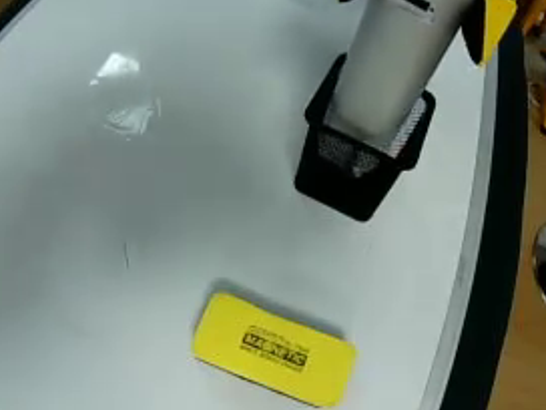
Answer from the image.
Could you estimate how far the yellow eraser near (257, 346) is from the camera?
28cm
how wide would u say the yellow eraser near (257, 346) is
5cm
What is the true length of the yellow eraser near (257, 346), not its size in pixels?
11cm
